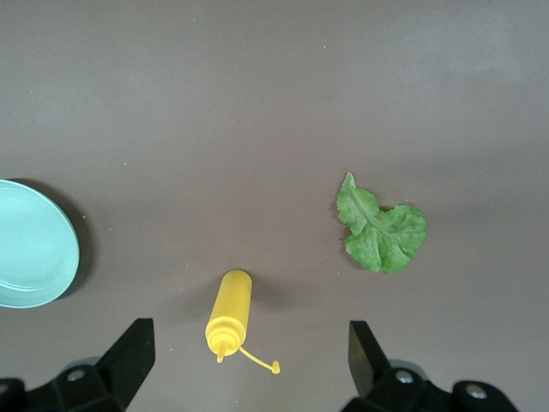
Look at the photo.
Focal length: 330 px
To make the leaf at (383, 242)'s bounding box enclose the yellow squeeze bottle at (227, 325) as well, do you extend it on the right or left side? Left
If a perception system reported the yellow squeeze bottle at (227, 325)'s side relative to the gripper in the camera view with left and right swapped by a bug, which side would it report, right or left? Right
Pushing the leaf at (383, 242) leftward: does that bring it nearer the image centre? Yes
